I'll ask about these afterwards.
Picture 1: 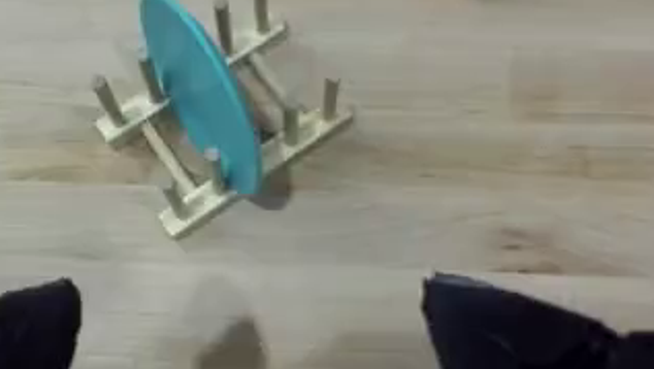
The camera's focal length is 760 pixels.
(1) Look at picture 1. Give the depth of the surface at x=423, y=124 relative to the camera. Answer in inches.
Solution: About 18.2 inches
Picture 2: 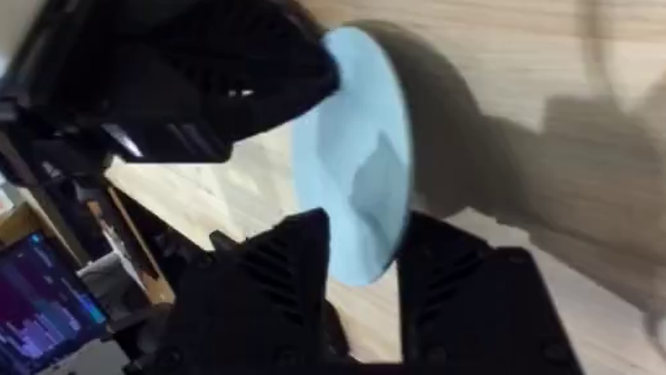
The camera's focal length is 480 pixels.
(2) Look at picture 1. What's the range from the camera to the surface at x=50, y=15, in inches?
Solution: About 18.4 inches
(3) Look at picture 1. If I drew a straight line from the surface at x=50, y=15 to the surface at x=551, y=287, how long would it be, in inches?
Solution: About 13.5 inches
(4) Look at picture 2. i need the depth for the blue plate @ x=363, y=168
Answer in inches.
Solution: About 8.0 inches
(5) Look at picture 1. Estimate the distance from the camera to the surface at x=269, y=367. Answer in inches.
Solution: About 16.4 inches
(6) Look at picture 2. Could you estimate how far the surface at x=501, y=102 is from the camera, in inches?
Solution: About 6.7 inches
